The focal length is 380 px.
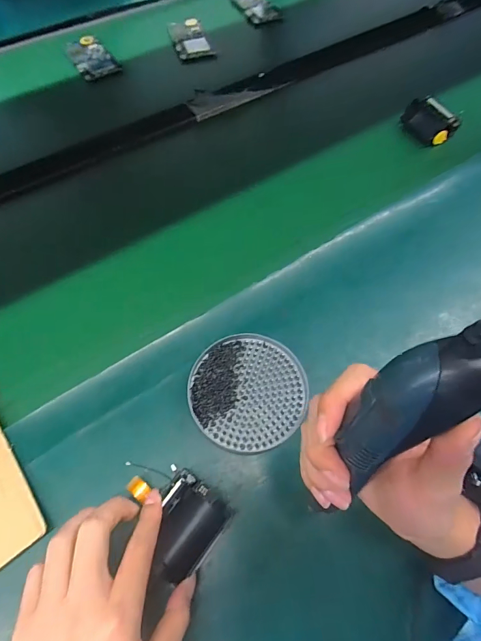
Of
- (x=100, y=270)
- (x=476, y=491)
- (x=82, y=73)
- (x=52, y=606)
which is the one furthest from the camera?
(x=82, y=73)

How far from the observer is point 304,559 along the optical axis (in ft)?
1.017

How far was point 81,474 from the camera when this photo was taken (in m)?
0.339

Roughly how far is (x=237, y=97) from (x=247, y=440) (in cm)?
53.8

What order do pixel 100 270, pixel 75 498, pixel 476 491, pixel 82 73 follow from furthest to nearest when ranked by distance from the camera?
pixel 82 73
pixel 100 270
pixel 75 498
pixel 476 491

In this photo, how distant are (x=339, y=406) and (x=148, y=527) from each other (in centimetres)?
17.5

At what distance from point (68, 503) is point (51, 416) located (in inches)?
3.26

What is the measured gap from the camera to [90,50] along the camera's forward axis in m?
0.650

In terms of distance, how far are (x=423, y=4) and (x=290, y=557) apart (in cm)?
96.2

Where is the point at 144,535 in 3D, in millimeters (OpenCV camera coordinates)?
(-69, 155, 272)

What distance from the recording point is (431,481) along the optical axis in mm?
198

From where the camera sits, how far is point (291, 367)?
384 millimetres

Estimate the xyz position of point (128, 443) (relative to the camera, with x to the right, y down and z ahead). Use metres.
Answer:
(-0.105, 0.116, 0.355)

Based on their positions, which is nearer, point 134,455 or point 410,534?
point 410,534

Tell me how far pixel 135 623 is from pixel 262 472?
14.8cm

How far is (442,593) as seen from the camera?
0.299 meters

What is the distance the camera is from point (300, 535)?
31.6cm

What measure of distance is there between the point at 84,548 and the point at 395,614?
0.240 m

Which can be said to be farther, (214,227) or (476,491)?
(214,227)

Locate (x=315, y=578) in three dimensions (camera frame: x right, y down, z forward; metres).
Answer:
(0.060, 0.209, 0.305)

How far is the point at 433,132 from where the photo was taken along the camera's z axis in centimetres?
55.6

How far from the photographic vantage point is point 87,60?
63.5 centimetres

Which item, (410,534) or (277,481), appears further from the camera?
(277,481)
